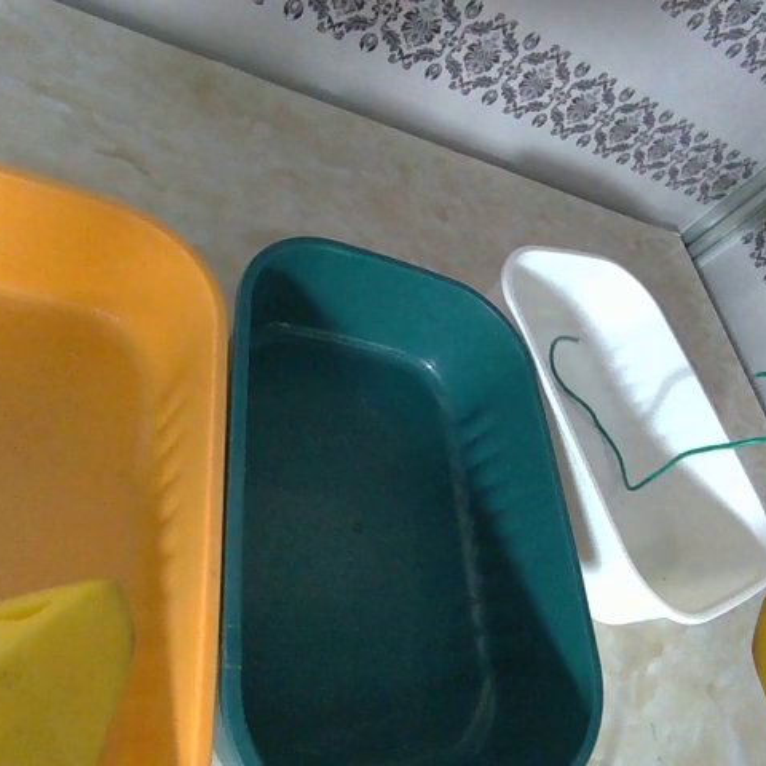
Q1. right or left: where does the orange bin at [66, 417] have to go to get to the teal bin at [355, 477]?
A1. right

Q2. Is 30 cm of forward travel enough to carry the fingertips beyond the point where they line up with the teal bin at [355, 477]? True or false?
A2. true

Q3. If the gripper were moved 21 cm forward, would its fingertips pass beyond the orange bin at [66, 417]? True or false?
A3. true

